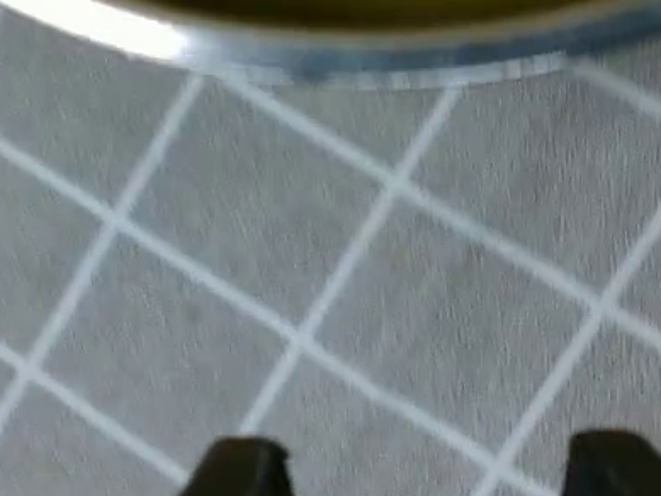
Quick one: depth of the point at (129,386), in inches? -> The camera is 12.7in from the point at (129,386).
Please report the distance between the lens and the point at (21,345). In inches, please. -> That's 12.9in.
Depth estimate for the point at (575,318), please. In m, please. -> It's roughly 0.292m from the lens.
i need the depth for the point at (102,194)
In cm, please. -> Depth: 31.5cm.
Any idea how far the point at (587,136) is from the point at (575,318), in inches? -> It comes to 1.4in.
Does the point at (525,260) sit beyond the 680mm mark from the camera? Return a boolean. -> false
